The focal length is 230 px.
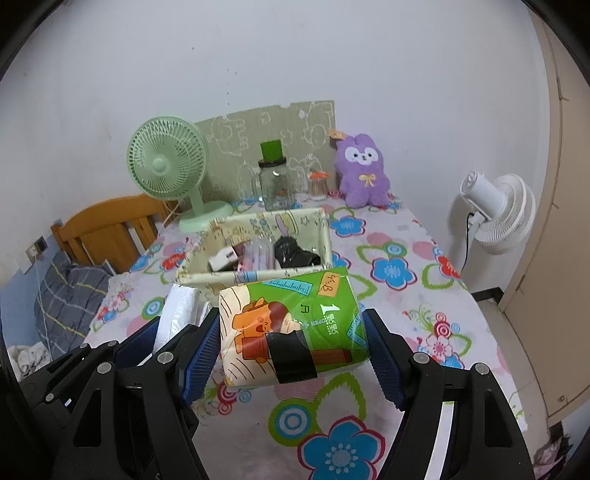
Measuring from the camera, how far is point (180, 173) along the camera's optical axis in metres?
0.446

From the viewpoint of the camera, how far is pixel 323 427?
0.181m

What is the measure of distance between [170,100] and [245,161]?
0.335 meters

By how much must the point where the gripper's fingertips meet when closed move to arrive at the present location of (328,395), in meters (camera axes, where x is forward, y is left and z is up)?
(0.082, -0.037, -0.118)

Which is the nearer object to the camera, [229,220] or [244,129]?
[229,220]

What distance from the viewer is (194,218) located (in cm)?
60.0

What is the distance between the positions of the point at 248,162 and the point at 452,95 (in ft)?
2.360

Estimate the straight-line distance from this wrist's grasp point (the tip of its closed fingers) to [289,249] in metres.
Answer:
0.217

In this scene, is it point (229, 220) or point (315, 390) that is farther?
point (229, 220)

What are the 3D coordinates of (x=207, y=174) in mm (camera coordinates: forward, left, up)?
(670, 280, 255)

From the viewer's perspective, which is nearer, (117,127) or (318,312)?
(318,312)

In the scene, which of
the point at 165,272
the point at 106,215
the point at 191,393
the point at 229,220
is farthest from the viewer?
the point at 106,215

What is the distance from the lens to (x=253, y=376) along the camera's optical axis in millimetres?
90

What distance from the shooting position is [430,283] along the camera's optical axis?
319mm

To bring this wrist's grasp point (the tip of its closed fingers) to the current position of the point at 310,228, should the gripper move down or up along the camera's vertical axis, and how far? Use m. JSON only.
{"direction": "up", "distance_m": 0.078}

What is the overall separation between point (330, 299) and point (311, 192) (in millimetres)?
552

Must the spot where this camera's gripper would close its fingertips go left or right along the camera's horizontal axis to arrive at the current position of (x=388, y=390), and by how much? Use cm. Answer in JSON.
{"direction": "right", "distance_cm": 3.6}

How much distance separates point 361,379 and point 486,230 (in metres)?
0.660

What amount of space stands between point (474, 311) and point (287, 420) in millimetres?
298

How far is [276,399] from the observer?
0.705 ft

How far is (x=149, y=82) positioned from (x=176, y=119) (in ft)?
1.117

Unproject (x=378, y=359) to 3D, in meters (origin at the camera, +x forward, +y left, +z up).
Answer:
(0.085, -0.036, -0.045)

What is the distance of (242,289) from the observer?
11.5cm

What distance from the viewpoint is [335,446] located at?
16.1 cm

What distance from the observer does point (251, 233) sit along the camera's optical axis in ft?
1.261

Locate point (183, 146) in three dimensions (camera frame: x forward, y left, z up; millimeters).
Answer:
(411, 238, 232)

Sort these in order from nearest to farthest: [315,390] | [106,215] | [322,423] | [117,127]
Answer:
[322,423], [315,390], [117,127], [106,215]
